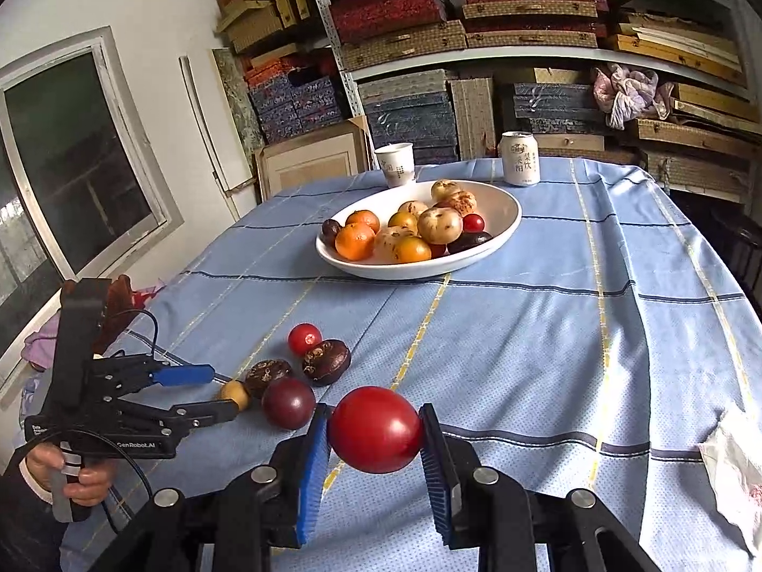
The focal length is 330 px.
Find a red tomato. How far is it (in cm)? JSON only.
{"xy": [375, 429], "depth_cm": 10.5}
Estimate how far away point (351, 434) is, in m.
0.106
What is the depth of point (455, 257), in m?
0.293
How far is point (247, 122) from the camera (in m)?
1.454
